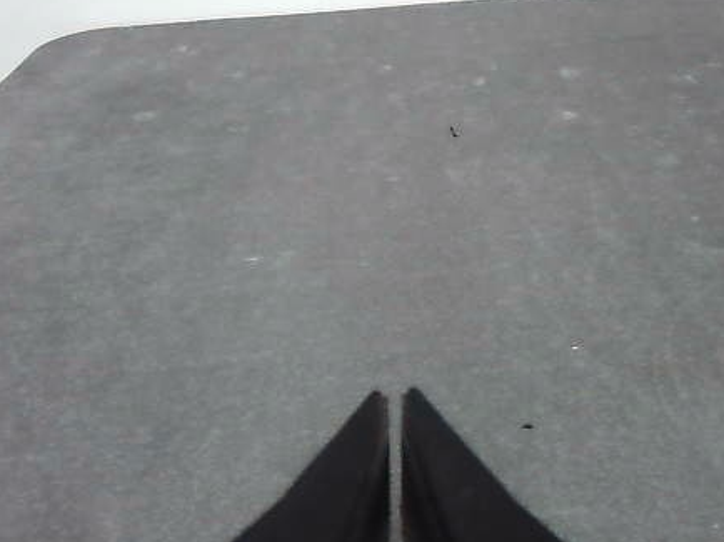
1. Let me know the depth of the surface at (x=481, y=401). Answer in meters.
0.284 meters
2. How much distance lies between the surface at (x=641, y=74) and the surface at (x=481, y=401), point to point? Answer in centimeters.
33.9 centimeters
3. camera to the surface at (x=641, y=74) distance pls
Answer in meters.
0.522 meters
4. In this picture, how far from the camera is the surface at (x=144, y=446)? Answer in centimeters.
28.2 centimeters
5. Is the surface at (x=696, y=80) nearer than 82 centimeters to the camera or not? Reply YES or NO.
YES
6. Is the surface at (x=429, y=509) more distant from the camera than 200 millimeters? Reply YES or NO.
NO
